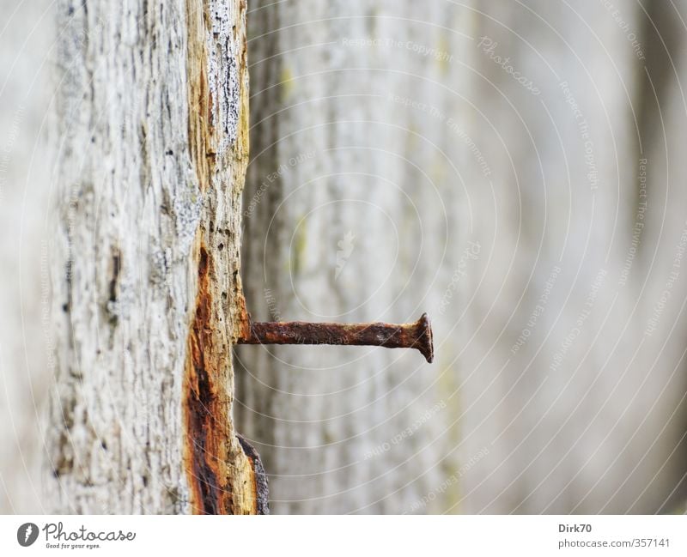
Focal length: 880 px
the depth at the rusty nail seen at (x=346, y=334)? Roughly is fine. Write numbers in words.
Answer:
One hundred sixty-three millimetres
